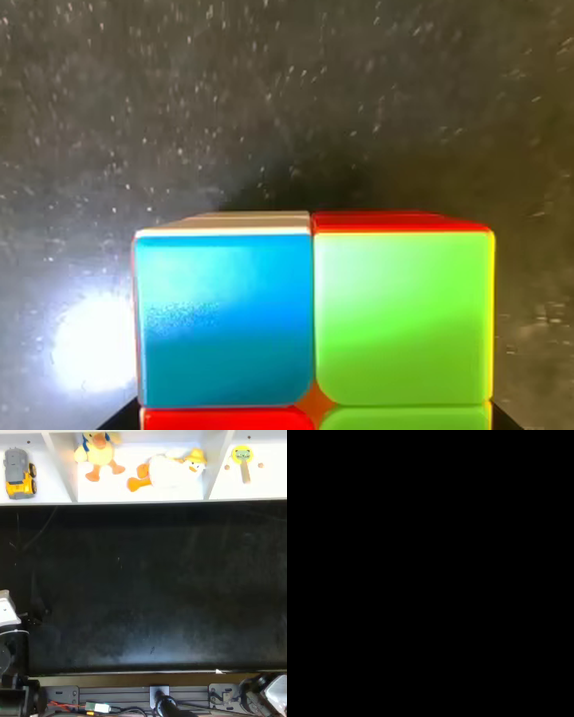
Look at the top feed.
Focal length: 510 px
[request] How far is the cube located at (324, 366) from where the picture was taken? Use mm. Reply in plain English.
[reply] The cube located at (324, 366) appears at a camera distance of 71 mm.
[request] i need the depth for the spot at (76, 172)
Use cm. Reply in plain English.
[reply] The distance between the lens and the spot at (76, 172) is 12.3 cm.
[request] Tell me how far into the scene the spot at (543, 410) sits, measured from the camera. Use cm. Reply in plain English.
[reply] Measured from the camera, the spot at (543, 410) is 12.1 cm away.
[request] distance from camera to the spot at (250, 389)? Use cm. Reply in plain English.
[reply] The camera sees the spot at (250, 389) at a depth of 7.1 cm.
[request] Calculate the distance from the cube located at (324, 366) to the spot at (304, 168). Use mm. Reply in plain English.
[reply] From the cube located at (324, 366) to the spot at (304, 168) it is 60 mm.
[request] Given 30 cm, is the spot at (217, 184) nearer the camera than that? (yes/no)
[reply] Yes.
